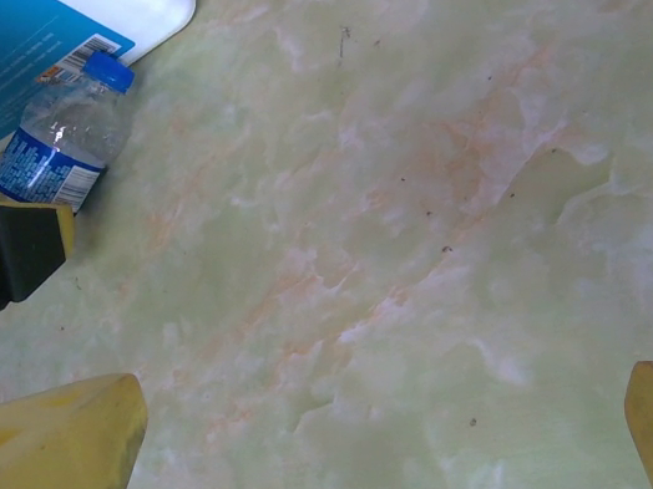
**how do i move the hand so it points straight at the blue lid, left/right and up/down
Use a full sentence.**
The alignment correction needed for the blue lid in the tool frame is 190 mm to the left and 17 mm up.

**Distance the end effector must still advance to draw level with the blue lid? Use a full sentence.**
Only counting the approach direction, the blue lid is forward of the fingertip plane by 274 mm.

